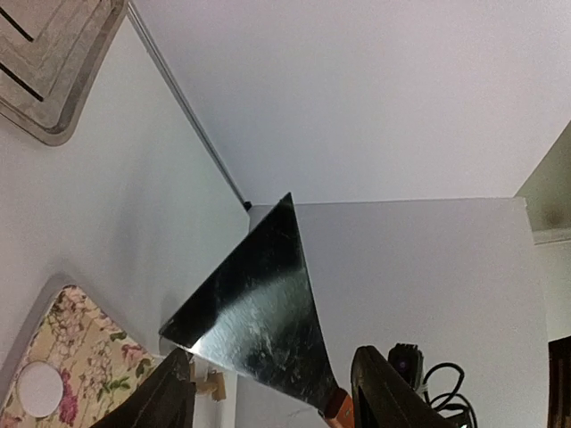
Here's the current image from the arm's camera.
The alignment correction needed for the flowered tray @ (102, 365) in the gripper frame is 0.20m to the left and 0.20m down.
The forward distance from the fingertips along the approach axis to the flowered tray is 0.11m.
